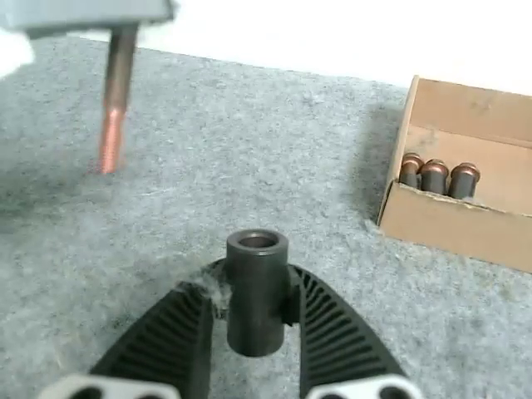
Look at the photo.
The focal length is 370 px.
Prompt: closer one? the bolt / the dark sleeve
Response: The dark sleeve.

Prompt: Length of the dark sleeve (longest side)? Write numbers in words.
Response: Forty millimetres.

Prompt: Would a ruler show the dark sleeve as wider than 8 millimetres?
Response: Yep.

